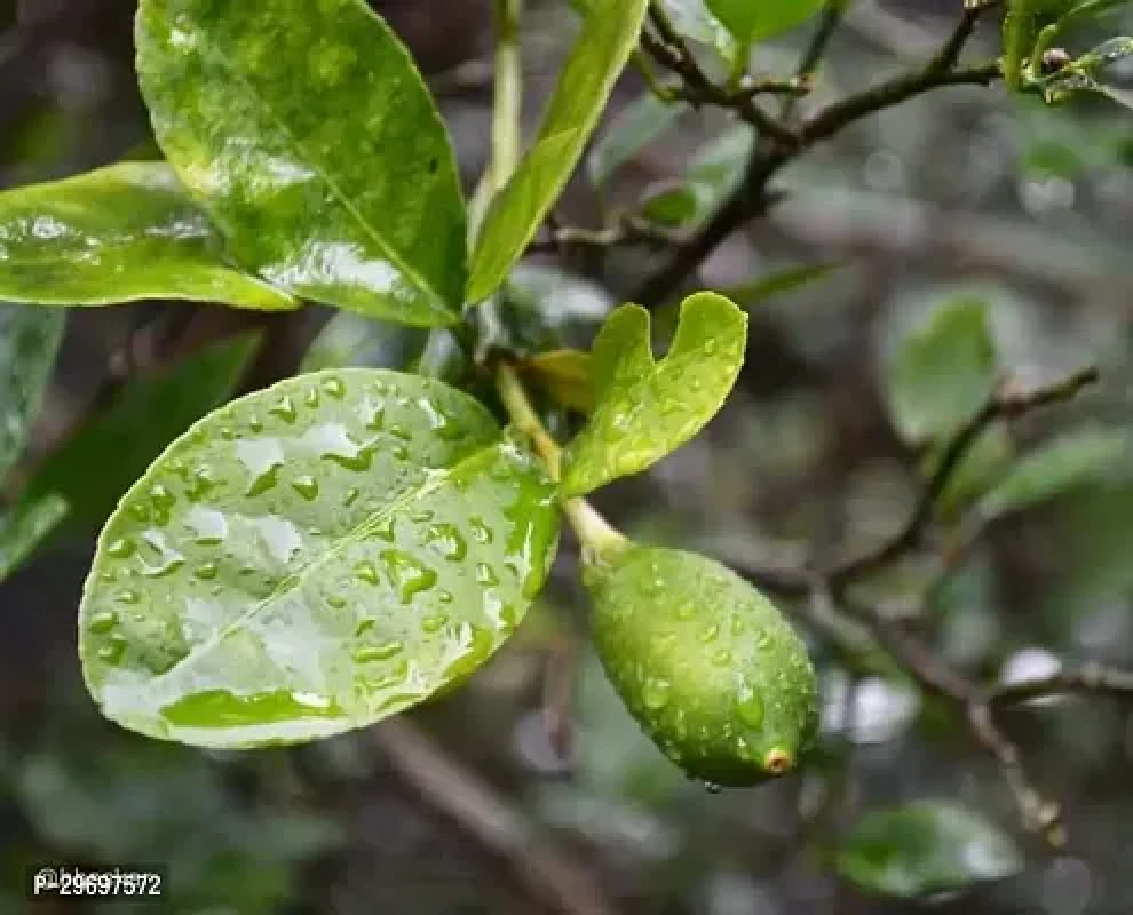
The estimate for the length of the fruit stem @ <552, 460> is one inch.
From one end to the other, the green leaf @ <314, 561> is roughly two inches.
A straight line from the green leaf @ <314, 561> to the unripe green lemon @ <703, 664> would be two inches long.
